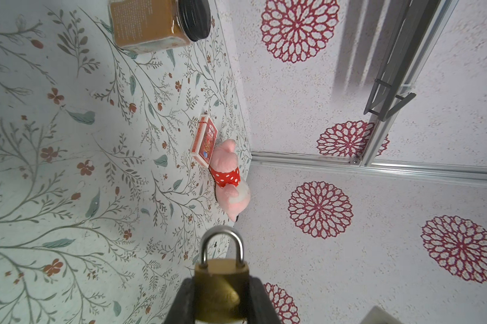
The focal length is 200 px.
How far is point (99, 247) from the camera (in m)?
0.240
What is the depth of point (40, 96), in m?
0.173
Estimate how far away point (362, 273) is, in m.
0.580
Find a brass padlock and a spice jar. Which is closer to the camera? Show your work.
Brass padlock: pixel (221, 275), depth ≈ 8.6 cm
Spice jar: pixel (153, 25), depth ≈ 20.2 cm
Depths: 8.6 < 20.2
Answer: brass padlock
